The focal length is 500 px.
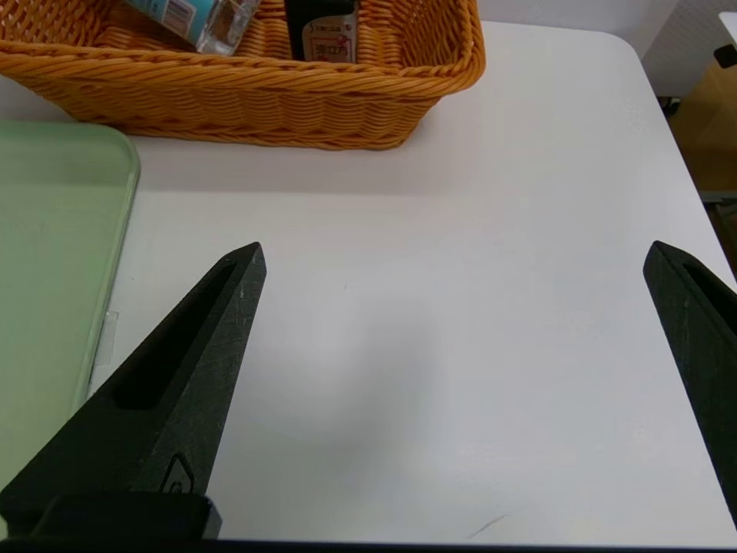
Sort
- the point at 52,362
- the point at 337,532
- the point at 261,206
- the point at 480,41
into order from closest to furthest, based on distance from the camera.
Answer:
the point at 337,532 < the point at 52,362 < the point at 480,41 < the point at 261,206

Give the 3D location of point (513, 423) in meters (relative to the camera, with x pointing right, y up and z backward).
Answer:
(0.081, -0.082, -0.272)

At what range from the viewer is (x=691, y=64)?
54.57 inches

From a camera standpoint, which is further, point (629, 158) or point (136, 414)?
point (629, 158)

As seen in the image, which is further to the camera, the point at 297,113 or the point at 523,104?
the point at 523,104

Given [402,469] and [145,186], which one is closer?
[402,469]

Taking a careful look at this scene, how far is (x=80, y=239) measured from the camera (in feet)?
1.02

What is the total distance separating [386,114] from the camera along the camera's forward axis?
31.6 centimetres

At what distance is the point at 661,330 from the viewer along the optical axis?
31.1 centimetres

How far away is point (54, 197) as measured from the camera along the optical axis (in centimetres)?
32.7

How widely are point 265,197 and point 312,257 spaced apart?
58 millimetres

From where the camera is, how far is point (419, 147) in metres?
0.38

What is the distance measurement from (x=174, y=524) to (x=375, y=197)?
0.997 feet

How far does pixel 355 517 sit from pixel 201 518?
7.84 inches

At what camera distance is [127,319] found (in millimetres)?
289

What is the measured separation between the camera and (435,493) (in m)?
0.25

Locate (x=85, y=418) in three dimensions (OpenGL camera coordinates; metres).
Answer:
(-0.042, -0.022, -0.078)

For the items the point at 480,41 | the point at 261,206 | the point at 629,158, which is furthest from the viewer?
the point at 629,158

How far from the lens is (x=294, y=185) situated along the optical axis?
352 mm

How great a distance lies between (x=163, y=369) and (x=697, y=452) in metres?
0.30

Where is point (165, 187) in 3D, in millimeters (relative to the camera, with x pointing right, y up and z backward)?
(-133, 59, -341)

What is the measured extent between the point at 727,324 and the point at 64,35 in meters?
0.43

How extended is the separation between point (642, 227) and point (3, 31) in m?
0.44
